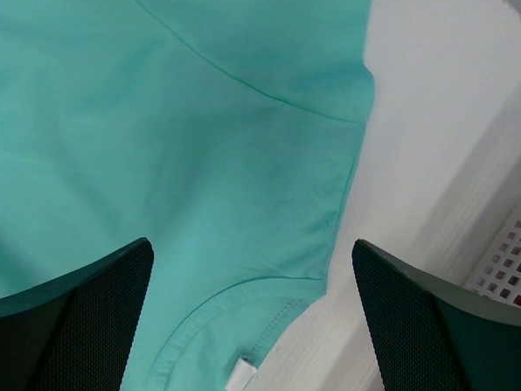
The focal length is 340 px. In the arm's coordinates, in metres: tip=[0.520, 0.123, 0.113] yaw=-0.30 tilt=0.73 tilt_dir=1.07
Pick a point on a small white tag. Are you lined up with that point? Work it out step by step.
Small white tag: at (242, 373)
Spot straight below the gripper: (229, 210)
Offset right in the picture ≈ 0.009 m
Offset up in the picture ≈ -0.129 m
Picture right, in the arm's axes = (cos(yaw), sin(yaw)) = (cos(-0.30), sin(-0.30)) = (0.955, -0.296)
Picture up, in the arm's axes = (-sin(yaw), cos(yaw)) = (0.296, 0.955)
Move = offset right × picture right + offset up × picture up = 0.009 × (0.955, -0.296) + (-0.129) × (0.296, 0.955) = (-0.030, -0.126) m
Target = tip + move = (0.520, 0.123) + (-0.030, -0.126) = (0.490, -0.003) m
Distance to move = √((-0.030)² + (-0.126)²) = 0.130 m
Lined up (within 0.02 m)? 0.130 ≥ 0.02, so no
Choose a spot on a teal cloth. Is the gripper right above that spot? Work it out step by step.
Teal cloth: at (196, 124)
Spot straight below the gripper: (229, 210)
Offset right in the picture ≈ -0.022 m
Offset up in the picture ≈ 0.057 m
Picture right, in the arm's axes = (cos(yaw), sin(yaw)) = (cos(-0.30), sin(-0.30)) = (0.955, -0.296)
Picture up, in the arm's axes = (-sin(yaw), cos(yaw)) = (0.296, 0.955)
Move = offset right × picture right + offset up × picture up = -0.022 × (0.955, -0.296) + 0.057 × (0.296, 0.955) = (-0.004, 0.061) m
Target = tip + move = (0.520, 0.123) + (-0.004, 0.061) = (0.516, 0.184) m
Distance to move = √((-0.004)² + 0.061²) = 0.061 m
Lined up (within 0.02 m)? 0.061 ≥ 0.02, so no
